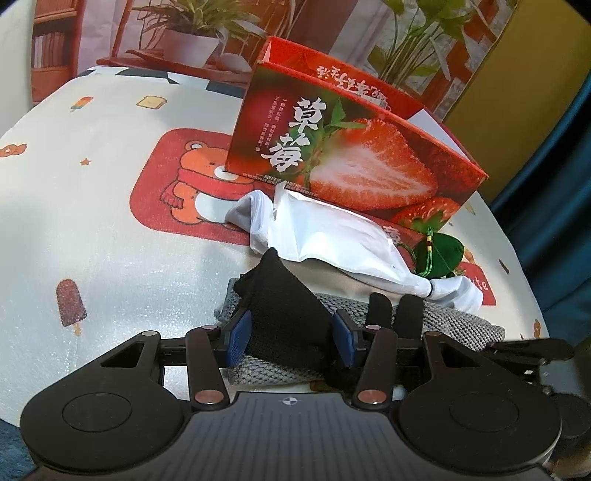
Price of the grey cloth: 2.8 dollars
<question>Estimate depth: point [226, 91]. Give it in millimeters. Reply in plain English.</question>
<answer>Depth: 432 mm.</answer>
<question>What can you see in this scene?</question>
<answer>A red strawberry box, white, grey and black fabric items, a small green item with a cord, a cartoon-printed table covering, a blue curtain and parts of a gripper.</answer>
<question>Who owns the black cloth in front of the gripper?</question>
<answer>I can't tell from the photo.</answer>
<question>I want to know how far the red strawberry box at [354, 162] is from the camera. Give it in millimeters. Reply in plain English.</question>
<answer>Roughly 272 mm from the viewpoint.</answer>
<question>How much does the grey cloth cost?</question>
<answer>2.8 dollars.</answer>
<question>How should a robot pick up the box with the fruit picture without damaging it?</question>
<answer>Grip it gently by a side wall so the thin-looking sides don't get crushed.</answer>
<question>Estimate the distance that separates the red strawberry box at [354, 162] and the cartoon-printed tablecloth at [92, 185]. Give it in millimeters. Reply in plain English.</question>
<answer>Looks like 263 mm.</answer>
